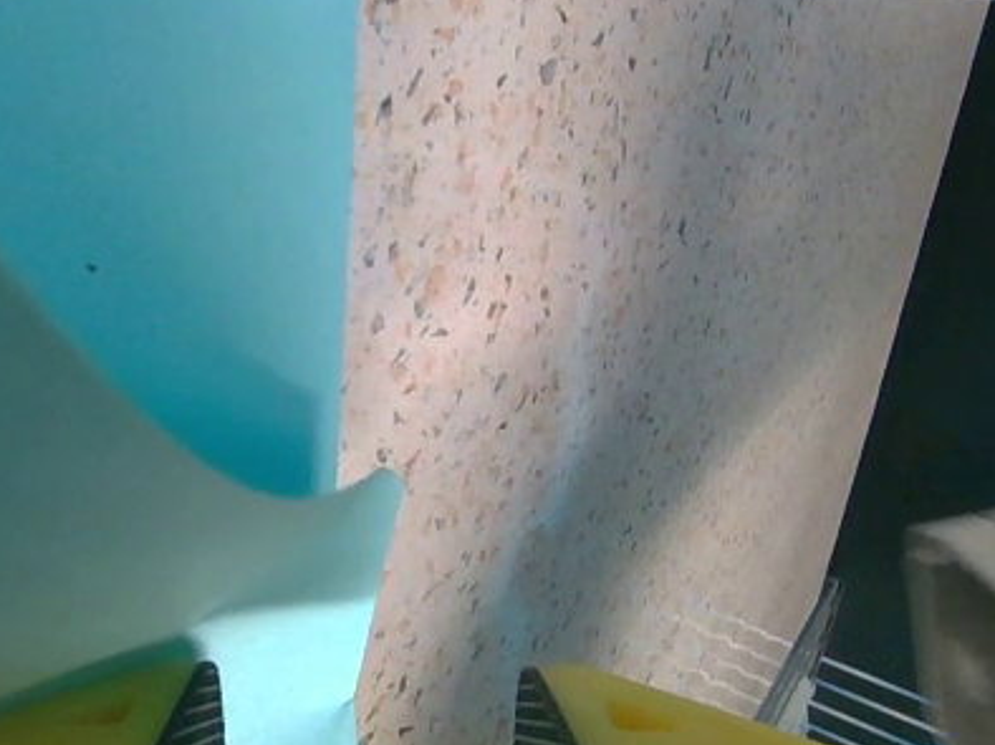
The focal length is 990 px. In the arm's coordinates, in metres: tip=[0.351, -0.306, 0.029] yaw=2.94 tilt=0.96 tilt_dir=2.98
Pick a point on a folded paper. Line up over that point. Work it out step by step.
Folded paper: pixel (1, 198)
Where the gripper would land: (265, 652)
Error right in the image ≈ -0.019 m
Error up in the image ≈ 0.051 m
Image right, in the arm's axes = (cos(yaw), sin(yaw)) = (cos(2.94), sin(2.94)) = (-0.980, 0.200)
Image up, in the arm's axes = (-sin(yaw), cos(yaw)) = (-0.200, -0.980)
Move = error right × image right + error up × image up = -0.019 × (-0.980, 0.200) + 0.051 × (-0.200, -0.980) = (0.008, -0.054) m
Goal = tip + move = (0.351, -0.306) + (0.008, -0.054) = (0.359, -0.360) m
Distance to move = √(0.008² + (-0.054)²) = 0.055 m
Lined up to begin with (within 0.02 m)? 0.055 ≥ 0.02, so no
